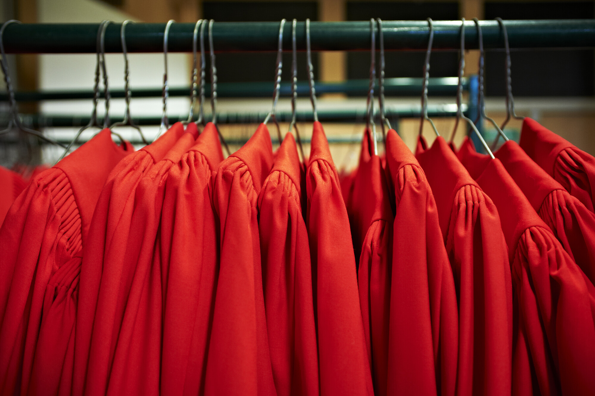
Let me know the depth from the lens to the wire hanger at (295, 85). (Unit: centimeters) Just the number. 55.8
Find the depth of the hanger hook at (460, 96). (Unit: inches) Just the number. 21.6
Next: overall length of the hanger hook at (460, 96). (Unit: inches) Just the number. 7.5
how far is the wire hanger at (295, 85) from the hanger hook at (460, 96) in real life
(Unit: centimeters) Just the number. 21.9
